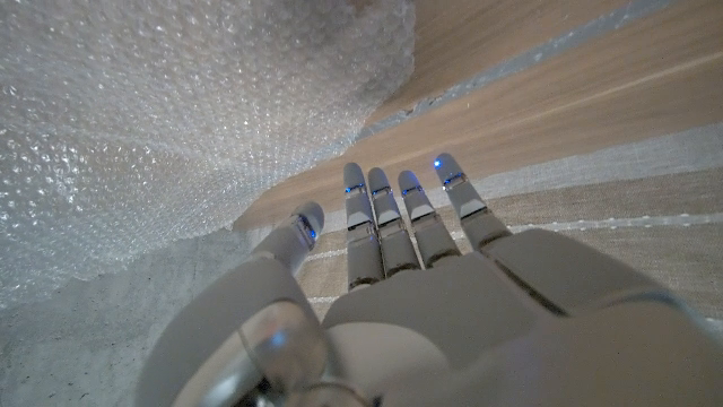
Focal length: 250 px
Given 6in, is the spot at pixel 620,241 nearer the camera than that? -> No.
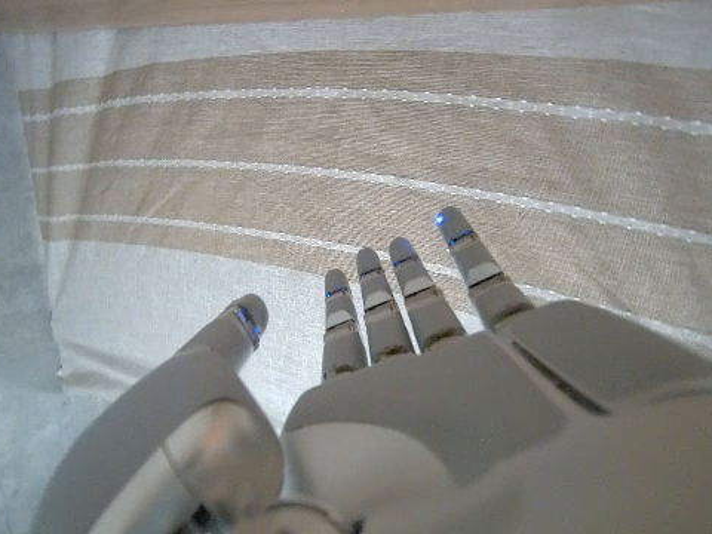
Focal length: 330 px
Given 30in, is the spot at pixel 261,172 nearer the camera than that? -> Yes.
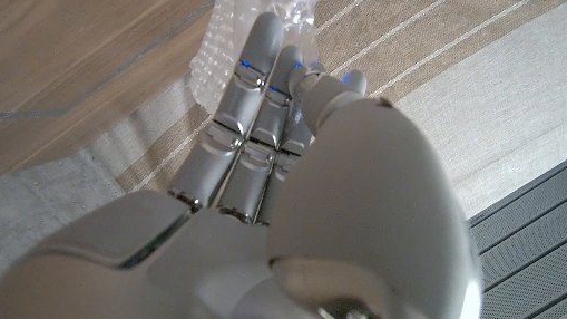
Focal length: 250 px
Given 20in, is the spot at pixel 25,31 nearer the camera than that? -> Yes.
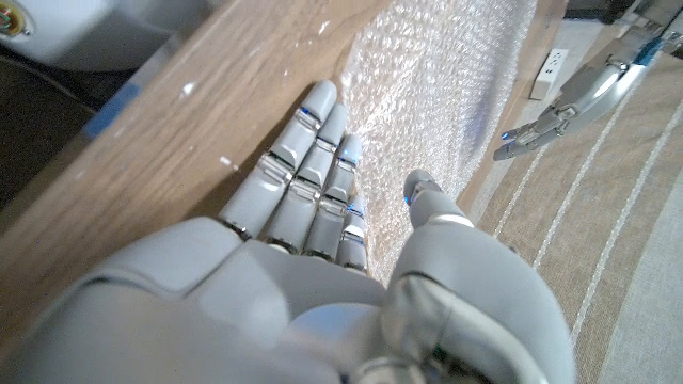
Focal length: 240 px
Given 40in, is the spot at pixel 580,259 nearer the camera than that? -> Yes.
